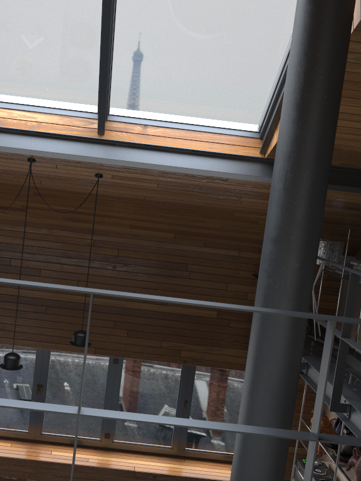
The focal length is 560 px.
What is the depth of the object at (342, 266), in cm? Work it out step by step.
Edges: (328, 265), (352, 262)
True size ≈ 27.7 cm
Size in the image = √((352 - 328)² + (265 - 262)²) = 24 px
Distance = focal length · true size / size in the image = 560 · 27.7 / 24 = 646.3 cm
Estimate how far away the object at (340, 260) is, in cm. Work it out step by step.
Edges: (329, 259), (354, 260)
True size ≈ 27.5 cm
Size in the image = √((354 - 329)² + (260 - 259)²) = 25 px
Distance = focal length · true size / size in the image = 560 · 27.5 / 25 = 616.0 cm
